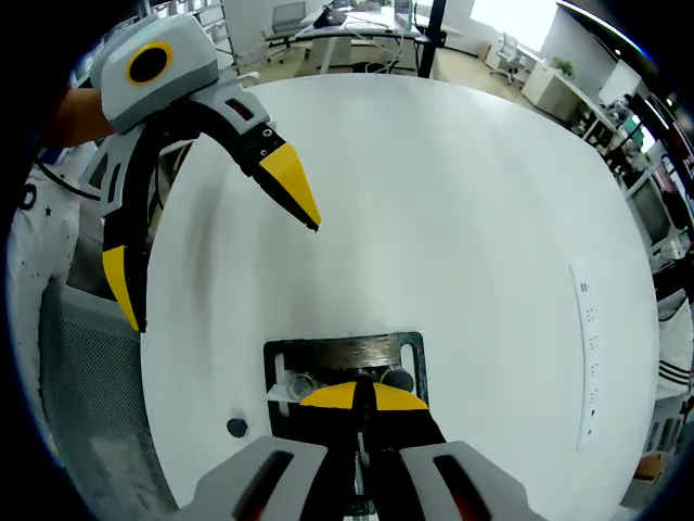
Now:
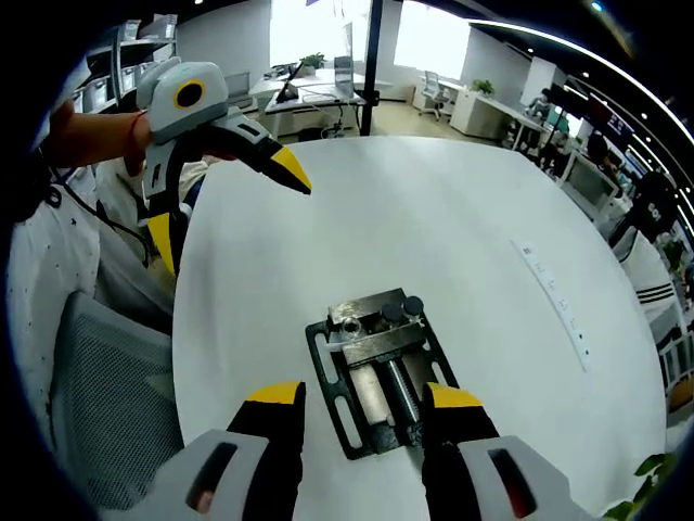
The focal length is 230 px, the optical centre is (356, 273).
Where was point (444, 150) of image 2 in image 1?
[516, 117]
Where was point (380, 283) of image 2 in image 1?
[380, 299]
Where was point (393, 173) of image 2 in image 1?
[446, 129]
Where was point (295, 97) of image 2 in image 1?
[339, 23]
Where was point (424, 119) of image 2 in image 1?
[495, 80]
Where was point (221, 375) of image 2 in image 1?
[180, 366]
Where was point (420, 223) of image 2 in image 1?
[466, 212]
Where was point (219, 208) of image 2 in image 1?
[215, 151]
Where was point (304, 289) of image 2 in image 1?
[277, 284]
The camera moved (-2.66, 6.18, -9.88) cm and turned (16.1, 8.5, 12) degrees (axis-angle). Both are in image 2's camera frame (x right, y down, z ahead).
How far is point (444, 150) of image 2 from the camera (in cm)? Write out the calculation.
Match in image 1: (516, 117)
Lens distortion: too large to triangulate
Depth by eye ≈ 55.2 cm
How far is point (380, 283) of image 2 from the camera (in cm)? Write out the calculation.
Match in image 1: (380, 299)
Lens distortion: small
Corrected for the turn = (380, 299) rotated by (-16.1, -8.5, -12) degrees = (359, 365)
Disparity in y = 365 - 283 = 82 px
Pixels from centre = 365 - 273 = 92 px
Depth = (focal length · move down - pixels from centre · move ahead) / disparity = (230 · 6.18 - 92 · (-9.88)) / 82 = (1421.4 - (-908.96)) / 82 = 2330.36 / 82 = 28.4 cm
